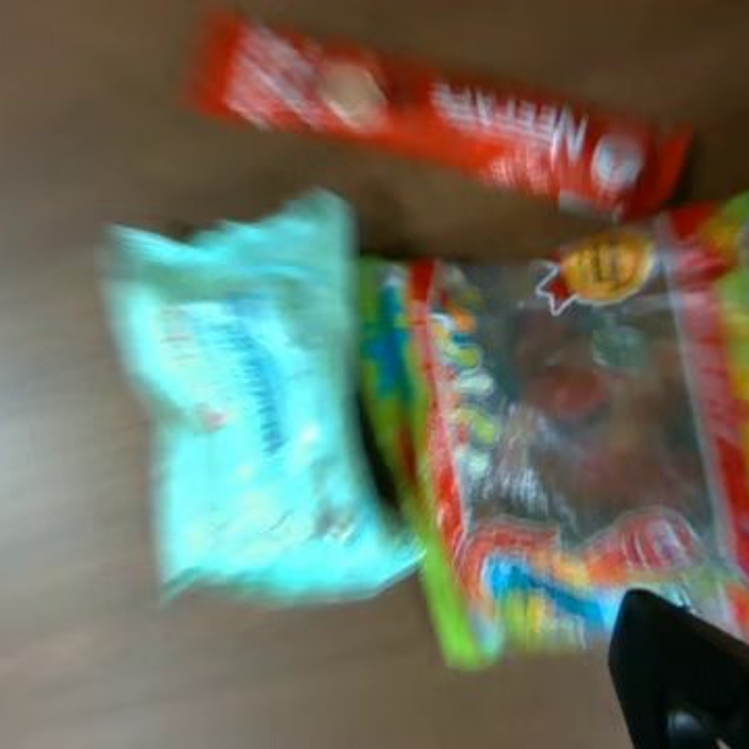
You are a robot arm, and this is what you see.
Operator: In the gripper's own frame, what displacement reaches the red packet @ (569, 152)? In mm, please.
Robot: The TCP reaches the red packet @ (569, 152) after a tool-frame translation of 92mm to the right, 45mm up and 162mm forward.
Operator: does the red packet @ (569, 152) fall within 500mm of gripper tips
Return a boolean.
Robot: true
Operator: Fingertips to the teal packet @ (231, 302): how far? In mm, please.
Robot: The teal packet @ (231, 302) is located 135mm from the end effector's fingertips.
